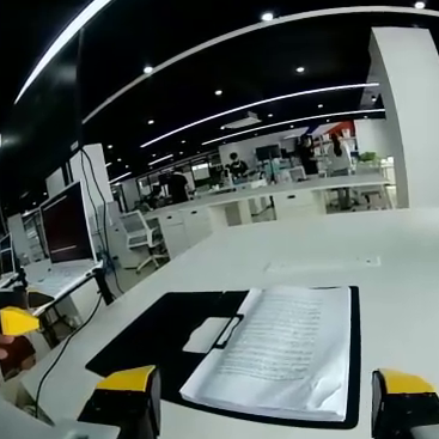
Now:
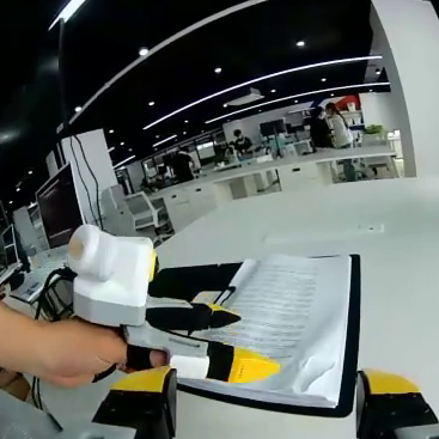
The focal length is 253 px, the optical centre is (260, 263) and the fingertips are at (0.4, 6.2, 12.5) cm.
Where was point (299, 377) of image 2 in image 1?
[312, 395]
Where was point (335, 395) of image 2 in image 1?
[343, 410]
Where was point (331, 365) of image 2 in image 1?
[339, 385]
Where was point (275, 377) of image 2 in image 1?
[290, 396]
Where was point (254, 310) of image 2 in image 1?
[264, 337]
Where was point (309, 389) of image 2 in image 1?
[322, 405]
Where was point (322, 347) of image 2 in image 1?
[330, 370]
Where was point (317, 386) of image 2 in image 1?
[329, 403]
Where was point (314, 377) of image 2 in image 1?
[326, 395]
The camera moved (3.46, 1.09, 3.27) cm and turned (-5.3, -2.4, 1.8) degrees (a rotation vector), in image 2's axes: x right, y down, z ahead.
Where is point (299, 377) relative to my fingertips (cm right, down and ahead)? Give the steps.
Same point in image 1: (312, 395)
Lens distortion: too large to triangulate
Depth ≈ 23.4 cm
Right of the camera ≈ 4.0 cm
Down from the camera ≈ 11.4 cm
Offset = (right, down, depth) − fingertips = (4.0, 11.4, 23.4) − (0.4, 6.2, 12.5) = (3.6, 5.2, 10.9) cm
Between the fingers? no
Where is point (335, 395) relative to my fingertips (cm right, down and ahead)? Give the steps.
Same point in image 1: (343, 410)
Lens distortion: too large to triangulate
Depth ≈ 20.9 cm
Right of the camera ≈ 7.1 cm
Down from the camera ≈ 12.5 cm
Offset = (right, down, depth) − fingertips = (7.1, 12.5, 20.9) − (0.4, 6.2, 12.5) = (6.7, 6.3, 8.4) cm
Between the fingers? no
